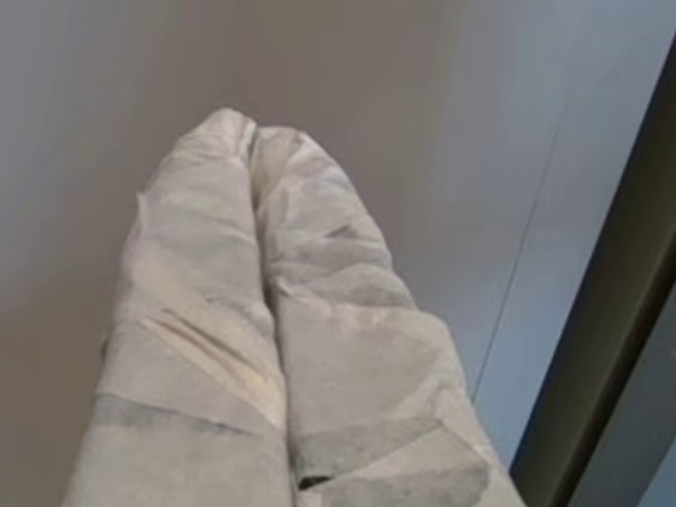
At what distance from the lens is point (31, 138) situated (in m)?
0.44

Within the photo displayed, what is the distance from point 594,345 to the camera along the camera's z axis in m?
0.86

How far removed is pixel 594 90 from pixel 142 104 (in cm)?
27.8

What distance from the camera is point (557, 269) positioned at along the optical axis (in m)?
0.76

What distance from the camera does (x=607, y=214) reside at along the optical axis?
78.6cm

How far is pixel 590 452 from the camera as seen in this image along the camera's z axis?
92.3cm

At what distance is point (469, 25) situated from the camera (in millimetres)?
538

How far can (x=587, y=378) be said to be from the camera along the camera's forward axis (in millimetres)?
879

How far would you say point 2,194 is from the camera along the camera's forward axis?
448 mm

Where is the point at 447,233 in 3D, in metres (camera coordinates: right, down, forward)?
(0.057, -0.012, 0.653)

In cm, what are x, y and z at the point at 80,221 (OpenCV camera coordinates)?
(-11.4, -1.4, 48.3)

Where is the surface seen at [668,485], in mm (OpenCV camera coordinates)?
(234, 168, 880)

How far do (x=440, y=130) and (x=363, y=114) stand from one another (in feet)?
0.19

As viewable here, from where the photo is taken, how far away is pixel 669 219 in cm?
74.5

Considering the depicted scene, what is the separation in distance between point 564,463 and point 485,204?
36.5 cm
